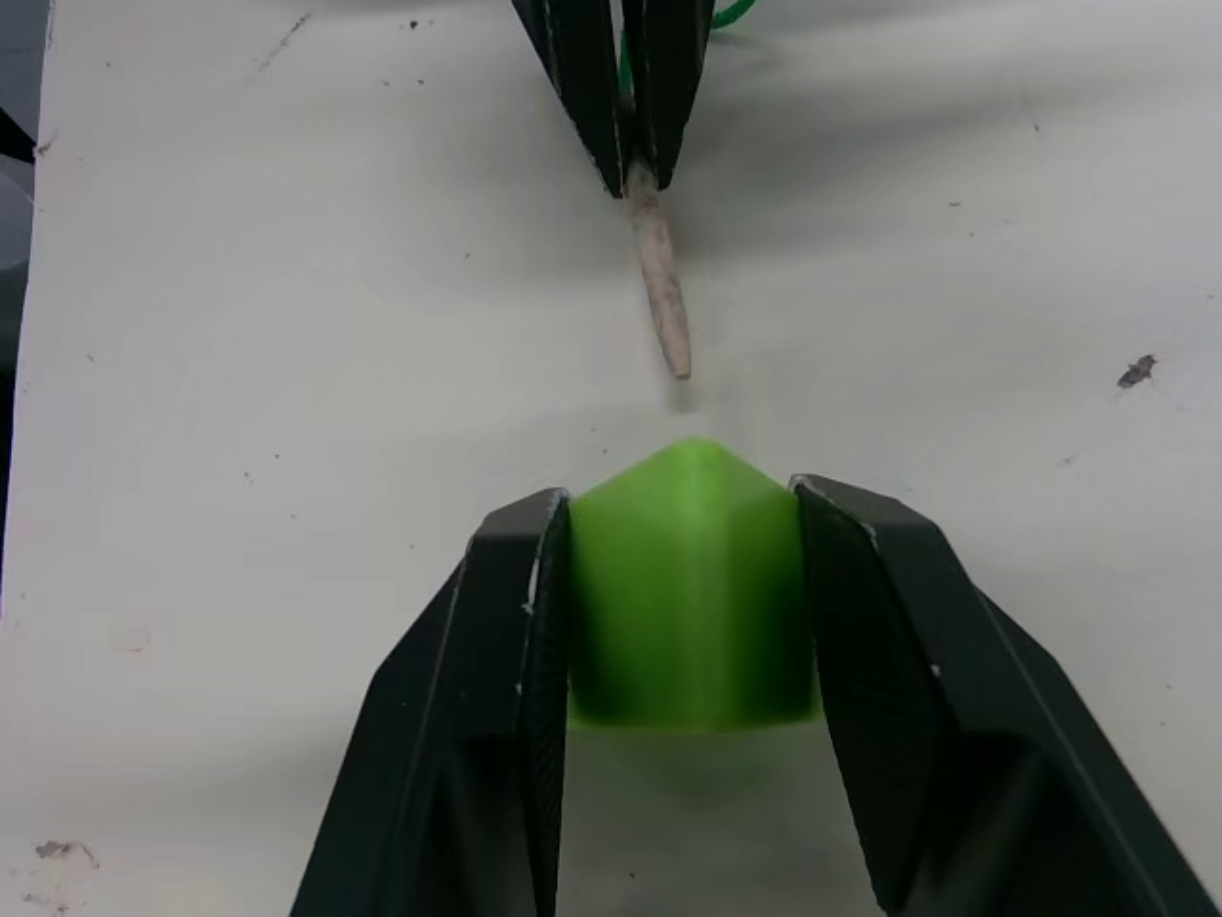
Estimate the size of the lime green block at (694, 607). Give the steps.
Physical size ≈ 3.1 cm
Endpoints: (694, 440), (694, 728)
Apparent size = 728 − 440 = 288 px
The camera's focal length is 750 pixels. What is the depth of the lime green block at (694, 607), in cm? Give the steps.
Distance from the camera = focal length × physical size / apparent size = 750 × 3.1 / 288 = 8.1 cm
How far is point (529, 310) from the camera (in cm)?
11.3
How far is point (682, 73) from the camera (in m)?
0.104
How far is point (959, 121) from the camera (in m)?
0.125
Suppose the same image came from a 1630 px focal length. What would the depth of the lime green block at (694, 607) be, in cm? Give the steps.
Distance from the camera = focal length × physical size / apparent size = 1630 × 3.1 / 288 = 17.5 cm
